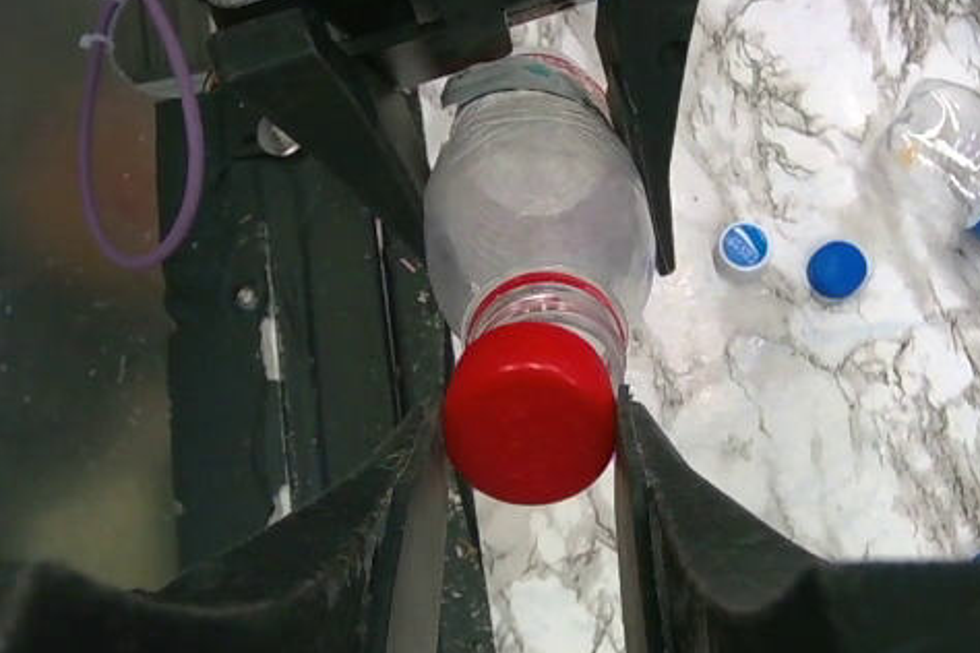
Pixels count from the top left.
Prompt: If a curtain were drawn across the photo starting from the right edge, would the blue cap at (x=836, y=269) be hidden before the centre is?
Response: yes

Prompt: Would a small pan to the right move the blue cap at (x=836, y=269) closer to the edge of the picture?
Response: no

